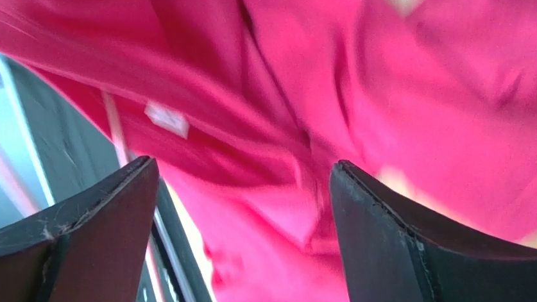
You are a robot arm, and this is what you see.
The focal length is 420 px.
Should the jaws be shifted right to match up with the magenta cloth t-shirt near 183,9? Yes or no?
No
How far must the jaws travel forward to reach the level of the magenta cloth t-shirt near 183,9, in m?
~0.157 metres
